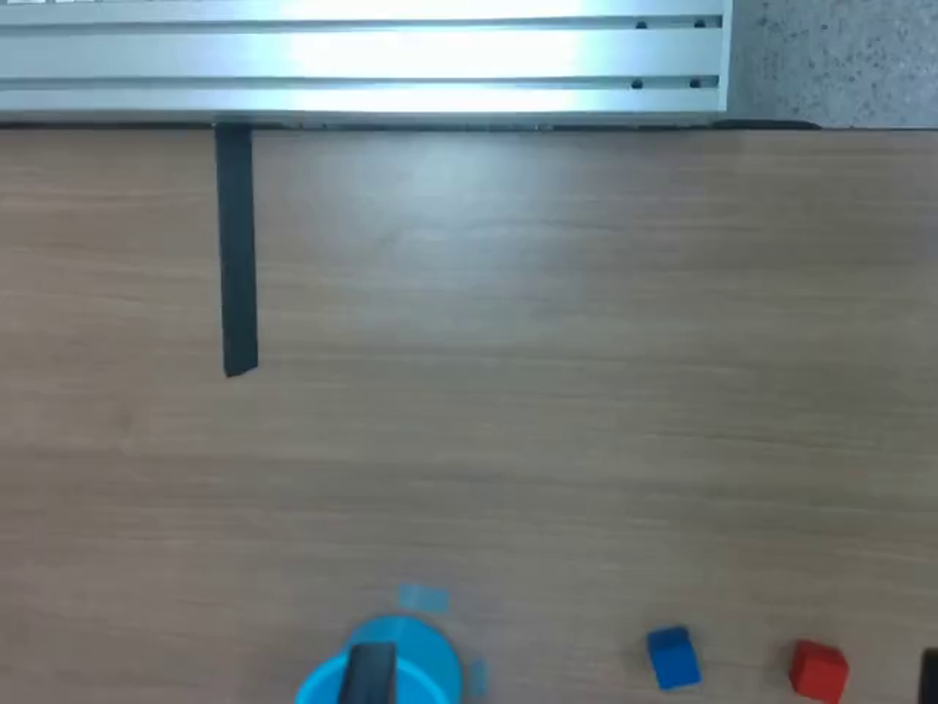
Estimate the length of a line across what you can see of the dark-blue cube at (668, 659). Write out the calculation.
Physical size ≈ 2.5 cm
Opposite edges: (652, 663), (693, 653)
Size in the image = √((693 − 652)² + (663 − 653)²) = 42 px
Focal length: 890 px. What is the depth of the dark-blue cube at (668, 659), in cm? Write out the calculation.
Depth = focal length × physical size / size in the image = 890 × 2.5 / 42 = 53.0 cm
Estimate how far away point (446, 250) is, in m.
0.555
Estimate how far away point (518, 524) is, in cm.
57.2
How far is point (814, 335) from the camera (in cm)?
53.2
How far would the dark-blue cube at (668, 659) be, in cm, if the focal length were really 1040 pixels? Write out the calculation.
Depth = focal length × physical size / size in the image = 1040 × 2.5 / 42 = 61.9 cm
